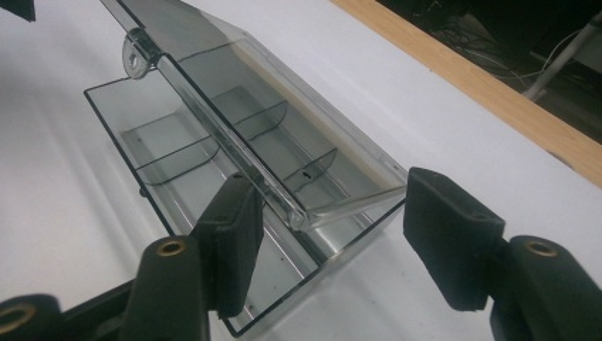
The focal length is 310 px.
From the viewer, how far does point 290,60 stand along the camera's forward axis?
0.318 metres

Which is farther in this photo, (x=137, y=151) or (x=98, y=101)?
(x=137, y=151)

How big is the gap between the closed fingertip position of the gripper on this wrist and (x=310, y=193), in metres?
0.111

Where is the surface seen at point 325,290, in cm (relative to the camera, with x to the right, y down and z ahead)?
(1.5, 7.3, 18.6)

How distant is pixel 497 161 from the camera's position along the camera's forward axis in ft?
0.883

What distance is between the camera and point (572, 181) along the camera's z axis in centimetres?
26.6

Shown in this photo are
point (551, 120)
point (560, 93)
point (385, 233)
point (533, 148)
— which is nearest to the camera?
point (385, 233)

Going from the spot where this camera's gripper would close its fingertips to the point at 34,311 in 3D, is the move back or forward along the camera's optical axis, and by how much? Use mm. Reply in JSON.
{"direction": "back", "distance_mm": 60}

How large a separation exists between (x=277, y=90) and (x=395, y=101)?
0.124 metres

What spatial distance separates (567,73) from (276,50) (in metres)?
1.889

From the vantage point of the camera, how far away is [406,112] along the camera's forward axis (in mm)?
292

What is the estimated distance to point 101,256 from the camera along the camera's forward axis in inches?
7.15

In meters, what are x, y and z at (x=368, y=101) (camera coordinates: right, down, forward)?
(0.065, -0.065, 0.294)

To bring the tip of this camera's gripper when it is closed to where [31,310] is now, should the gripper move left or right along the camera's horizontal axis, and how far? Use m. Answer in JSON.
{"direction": "left", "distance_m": 0.055}

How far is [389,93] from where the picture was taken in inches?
12.05

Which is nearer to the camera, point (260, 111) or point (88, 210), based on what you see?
point (88, 210)

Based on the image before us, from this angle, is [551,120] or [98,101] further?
[551,120]

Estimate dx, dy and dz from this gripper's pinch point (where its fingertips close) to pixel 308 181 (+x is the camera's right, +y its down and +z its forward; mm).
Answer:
(-3, 1, 115)

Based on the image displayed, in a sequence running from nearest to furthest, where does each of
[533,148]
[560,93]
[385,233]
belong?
[385,233] < [533,148] < [560,93]

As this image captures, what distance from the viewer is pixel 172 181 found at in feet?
0.706

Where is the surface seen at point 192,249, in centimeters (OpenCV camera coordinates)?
(-2.3, 1.7, 6.5)

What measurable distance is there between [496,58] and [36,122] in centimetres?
196.4

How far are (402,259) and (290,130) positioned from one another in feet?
0.424

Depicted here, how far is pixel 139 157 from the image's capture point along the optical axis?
0.225 m

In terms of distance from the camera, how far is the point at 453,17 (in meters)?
1.771

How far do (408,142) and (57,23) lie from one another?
0.361m

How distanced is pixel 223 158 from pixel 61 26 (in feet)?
0.784
